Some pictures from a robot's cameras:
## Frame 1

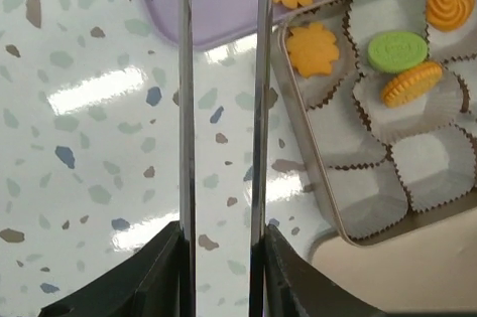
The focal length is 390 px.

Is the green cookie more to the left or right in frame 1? Right.
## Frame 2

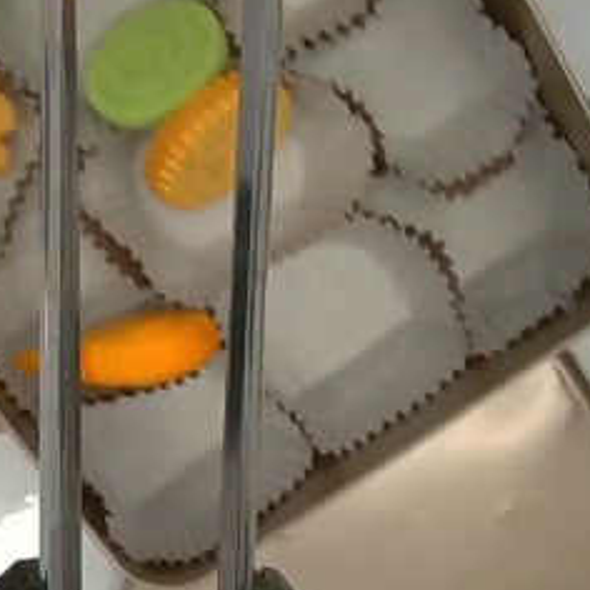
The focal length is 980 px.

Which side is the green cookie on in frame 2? Left.
